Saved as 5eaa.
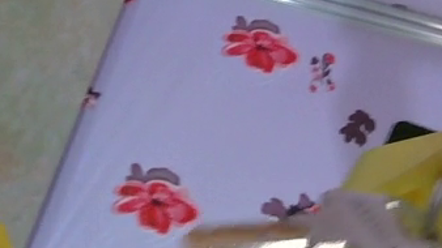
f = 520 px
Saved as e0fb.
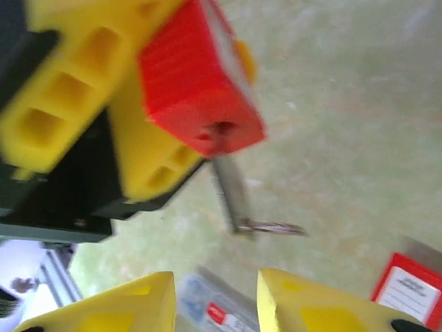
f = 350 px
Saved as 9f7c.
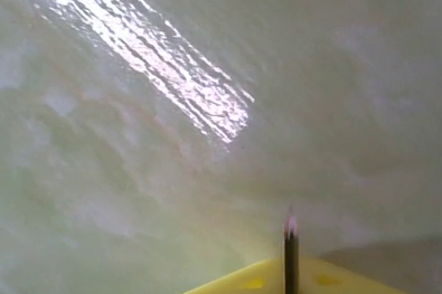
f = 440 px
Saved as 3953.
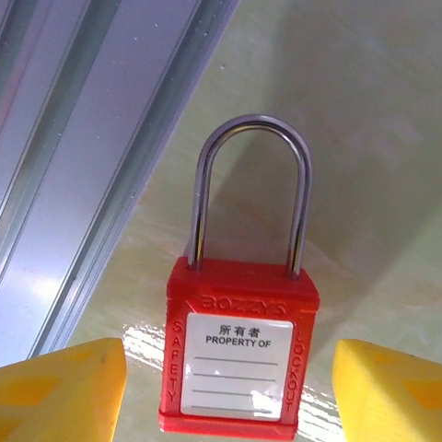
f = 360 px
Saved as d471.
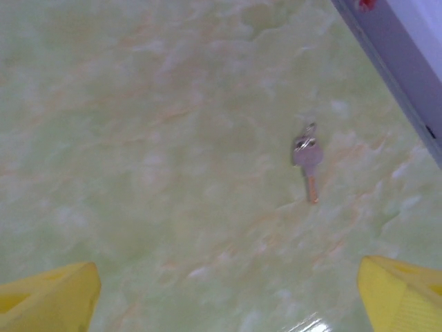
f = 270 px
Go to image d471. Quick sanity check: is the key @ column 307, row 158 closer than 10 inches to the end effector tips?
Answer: yes
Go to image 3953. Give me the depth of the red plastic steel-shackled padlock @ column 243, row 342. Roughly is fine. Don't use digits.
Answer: four inches
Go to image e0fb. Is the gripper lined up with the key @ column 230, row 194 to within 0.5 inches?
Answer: no
